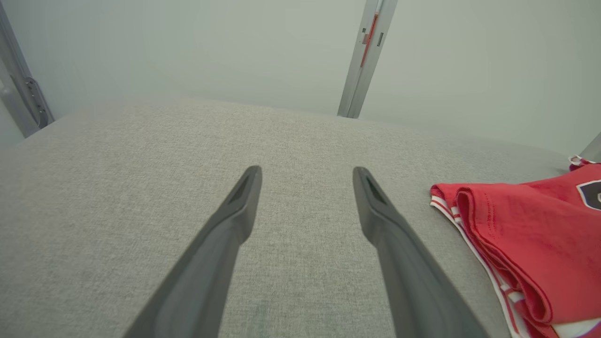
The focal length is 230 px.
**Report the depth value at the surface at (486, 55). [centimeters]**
It's about 65.3 cm away.

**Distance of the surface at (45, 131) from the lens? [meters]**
Looks like 0.290 m.

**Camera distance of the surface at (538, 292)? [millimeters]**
The camera is 165 mm from the surface at (538, 292).

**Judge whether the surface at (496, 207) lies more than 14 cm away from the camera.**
yes

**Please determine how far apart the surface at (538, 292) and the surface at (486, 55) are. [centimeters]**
They're about 73.8 cm apart.

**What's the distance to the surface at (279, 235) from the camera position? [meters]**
Close to 0.201 m.

